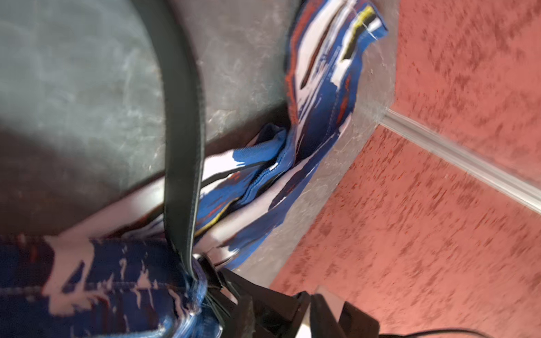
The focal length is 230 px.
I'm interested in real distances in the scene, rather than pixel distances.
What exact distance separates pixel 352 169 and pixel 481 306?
1.344ft

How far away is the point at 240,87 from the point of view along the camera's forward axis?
0.596 feet

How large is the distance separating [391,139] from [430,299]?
0.386 metres

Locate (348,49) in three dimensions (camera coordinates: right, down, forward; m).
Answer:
(0.088, -0.125, 0.262)

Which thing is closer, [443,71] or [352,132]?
[443,71]

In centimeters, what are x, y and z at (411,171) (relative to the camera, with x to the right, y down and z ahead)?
(37.3, 0.6, 59.5)

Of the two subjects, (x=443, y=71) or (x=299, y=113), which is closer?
(x=299, y=113)

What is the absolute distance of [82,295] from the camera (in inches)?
4.83

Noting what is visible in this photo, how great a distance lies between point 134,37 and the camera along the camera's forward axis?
116mm

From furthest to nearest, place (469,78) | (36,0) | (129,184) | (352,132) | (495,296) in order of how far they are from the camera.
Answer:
(495,296)
(352,132)
(469,78)
(129,184)
(36,0)

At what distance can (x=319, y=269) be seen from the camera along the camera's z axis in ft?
2.141

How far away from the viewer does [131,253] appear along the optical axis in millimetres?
164

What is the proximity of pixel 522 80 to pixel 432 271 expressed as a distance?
1.418 feet

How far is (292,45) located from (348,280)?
0.600m

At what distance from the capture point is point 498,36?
10.13 inches

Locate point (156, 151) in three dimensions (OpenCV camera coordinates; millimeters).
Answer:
(-75, -11, 157)

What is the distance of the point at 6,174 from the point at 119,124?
0.048 metres

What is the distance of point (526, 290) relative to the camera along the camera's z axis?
1.526 feet

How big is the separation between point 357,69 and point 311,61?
0.105m

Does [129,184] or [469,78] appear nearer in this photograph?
[129,184]

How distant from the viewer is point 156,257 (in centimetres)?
17.9

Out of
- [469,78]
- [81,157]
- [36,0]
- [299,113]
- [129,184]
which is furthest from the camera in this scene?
[469,78]

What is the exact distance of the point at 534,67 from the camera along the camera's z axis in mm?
259
